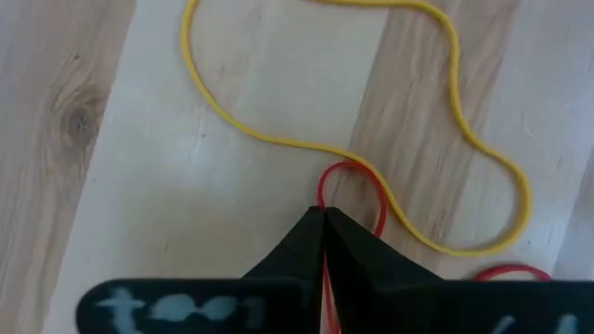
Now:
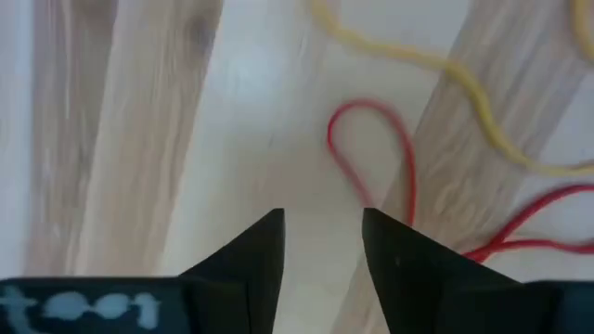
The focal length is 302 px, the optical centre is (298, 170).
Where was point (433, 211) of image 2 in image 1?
hidden
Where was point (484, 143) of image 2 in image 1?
[395, 228]
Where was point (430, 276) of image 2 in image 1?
on the gripper
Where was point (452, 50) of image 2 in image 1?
[352, 137]
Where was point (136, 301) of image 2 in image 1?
on the gripper
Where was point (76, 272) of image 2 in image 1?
out of view
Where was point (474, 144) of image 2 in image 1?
[386, 229]
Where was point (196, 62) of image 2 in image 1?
[75, 155]
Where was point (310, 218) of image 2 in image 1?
hidden
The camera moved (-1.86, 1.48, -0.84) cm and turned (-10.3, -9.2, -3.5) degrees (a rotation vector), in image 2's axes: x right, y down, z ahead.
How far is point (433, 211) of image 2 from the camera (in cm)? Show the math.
Same point in image 1: hidden, so can't triangulate
Depth ≈ 12.3 cm
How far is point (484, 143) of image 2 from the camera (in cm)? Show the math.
Same point in image 1: (395, 228)
Lens distortion: small
Without the rotation = (395, 228) rotated by (10.3, 9.2, 3.5) degrees = (447, 182)
Shift in y = 182 - 143 = 39 px
Pixels from centre = 182 - 170 = 12 px
Depth = (focal length * move down - pixels from centre * move ahead) / shift = (302 * 1.48 - 12 * (-0.84)) / 39 = (446.96 - (-10.08)) / 39 = 457.04 / 39 = 11.7 cm
